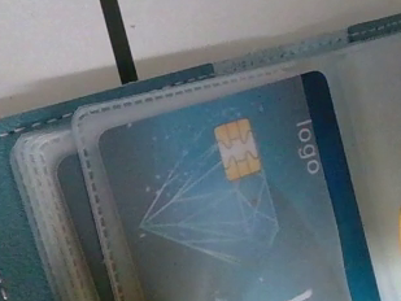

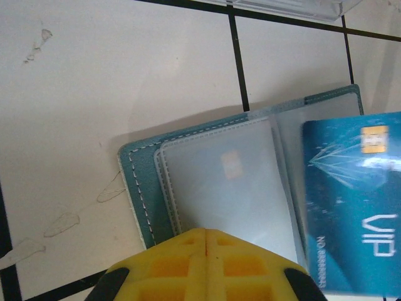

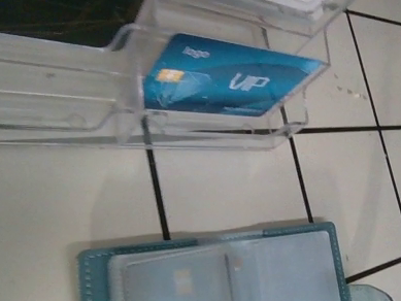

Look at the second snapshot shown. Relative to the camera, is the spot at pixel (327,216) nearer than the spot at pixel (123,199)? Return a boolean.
false

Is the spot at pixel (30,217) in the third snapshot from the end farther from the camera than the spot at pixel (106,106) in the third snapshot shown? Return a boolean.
false

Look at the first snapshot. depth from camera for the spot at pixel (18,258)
about 0.085 m

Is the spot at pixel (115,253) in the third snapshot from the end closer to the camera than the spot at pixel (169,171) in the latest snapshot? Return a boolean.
true

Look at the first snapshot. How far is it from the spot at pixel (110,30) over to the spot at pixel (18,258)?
about 0.050 m

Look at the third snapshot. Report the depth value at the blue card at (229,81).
about 0.200 m

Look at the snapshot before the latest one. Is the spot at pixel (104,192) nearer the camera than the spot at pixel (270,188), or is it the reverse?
the spot at pixel (104,192)

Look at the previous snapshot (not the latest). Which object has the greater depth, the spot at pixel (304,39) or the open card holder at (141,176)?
the spot at pixel (304,39)

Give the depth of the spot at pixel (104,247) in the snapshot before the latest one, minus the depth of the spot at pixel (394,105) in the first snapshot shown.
-0.052 m

